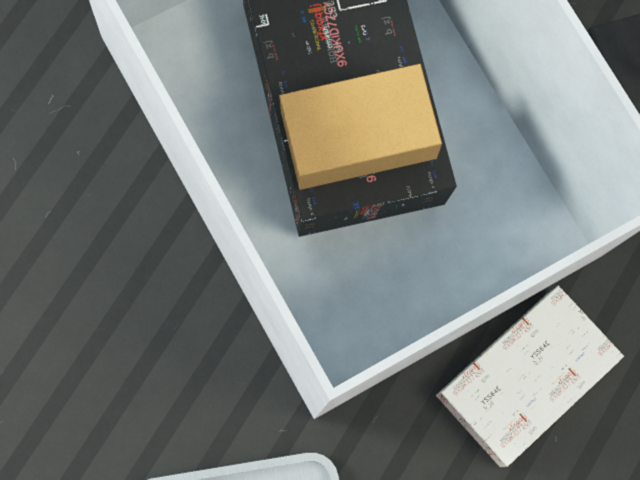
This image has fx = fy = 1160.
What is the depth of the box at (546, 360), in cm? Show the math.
Real span ≈ 14.4 cm
Edges: (469, 432), (590, 320)
Span in the image = √((590 - 469)² + (432 - 320)²) = 165 px
Depth = focal length · real span / span in the image = 1160 · 14.4 / 165 = 101.2 cm
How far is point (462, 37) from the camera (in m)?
1.08
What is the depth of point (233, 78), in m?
1.06
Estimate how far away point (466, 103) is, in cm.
107.0
